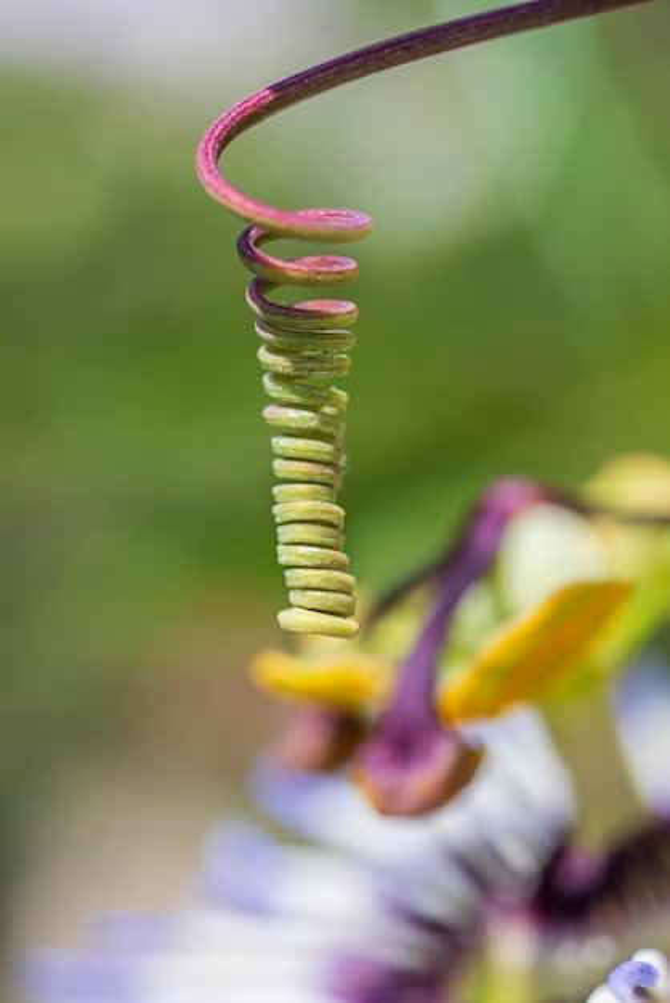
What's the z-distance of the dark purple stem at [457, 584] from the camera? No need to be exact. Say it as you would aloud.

thirteen centimetres

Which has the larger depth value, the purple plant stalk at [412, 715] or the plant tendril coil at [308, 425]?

the purple plant stalk

